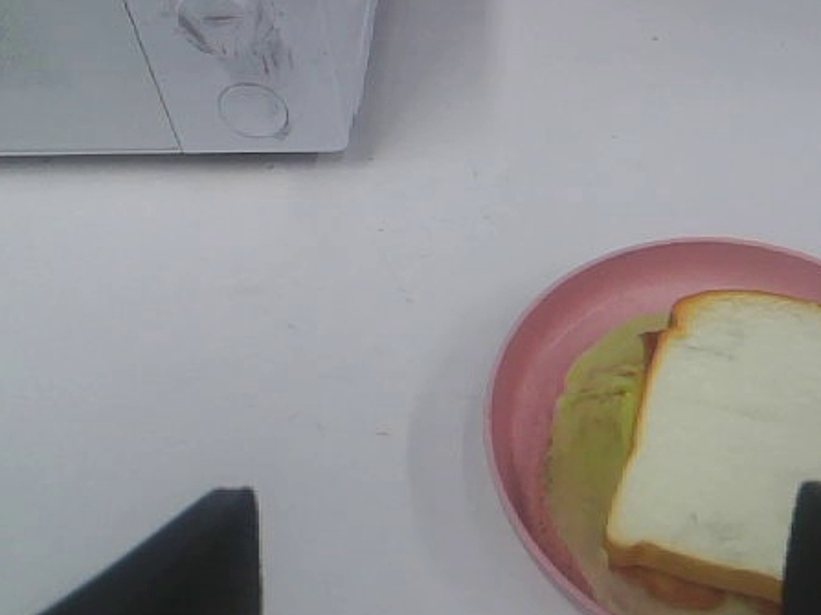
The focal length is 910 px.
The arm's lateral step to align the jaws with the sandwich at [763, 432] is 0.098 meters to the right.
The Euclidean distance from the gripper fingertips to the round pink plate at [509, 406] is 0.284 meters.
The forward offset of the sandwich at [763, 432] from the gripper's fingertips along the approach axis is 0.214 meters.
